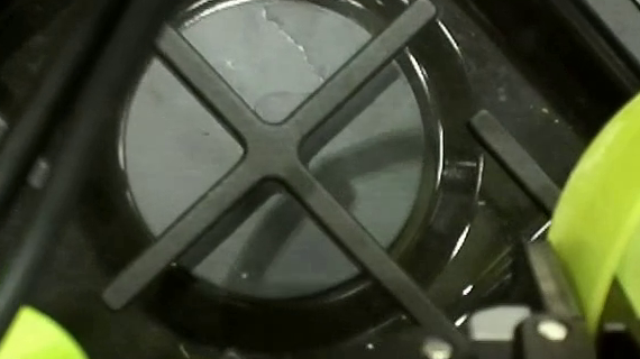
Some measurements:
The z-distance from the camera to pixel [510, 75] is 34.7 cm.
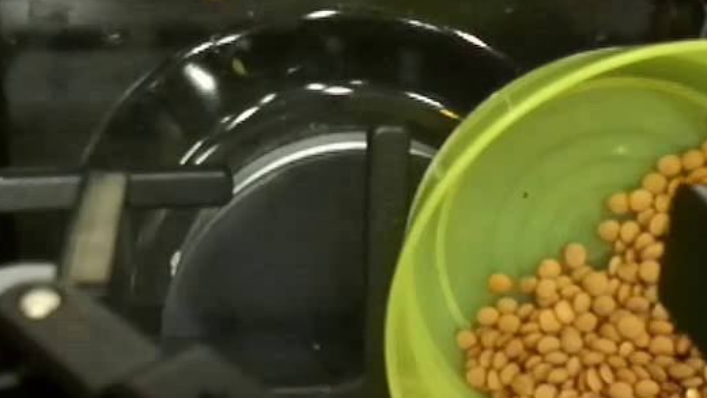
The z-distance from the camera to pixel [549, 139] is 23.3 cm.
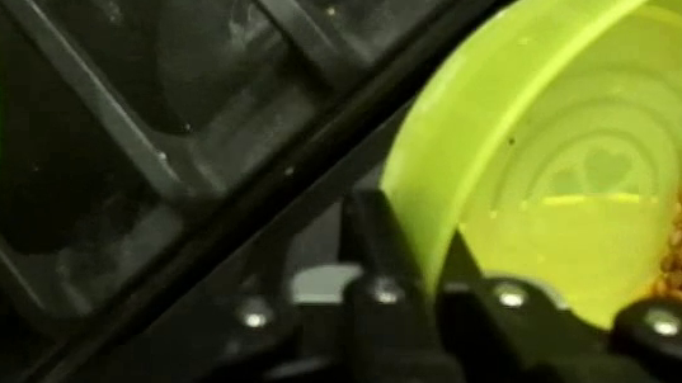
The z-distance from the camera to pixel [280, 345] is 11.7 cm.
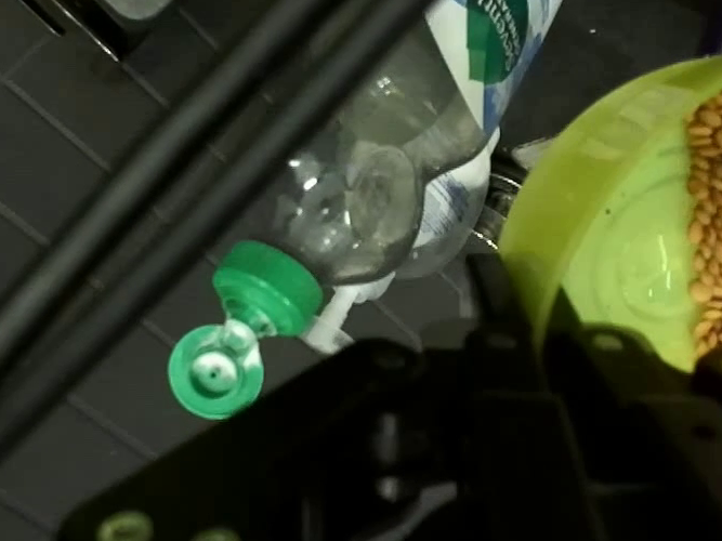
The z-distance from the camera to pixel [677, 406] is 10.3 cm.
